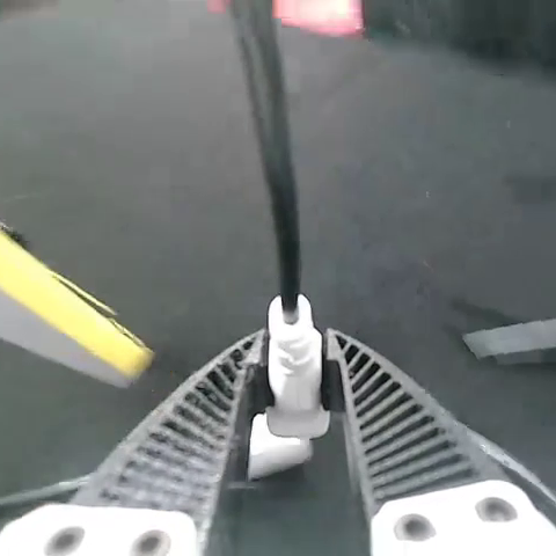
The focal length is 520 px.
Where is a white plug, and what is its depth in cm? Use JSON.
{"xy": [297, 416], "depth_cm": 12.8}
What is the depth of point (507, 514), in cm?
7.8
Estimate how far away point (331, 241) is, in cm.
29.7
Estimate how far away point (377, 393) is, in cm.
10.5
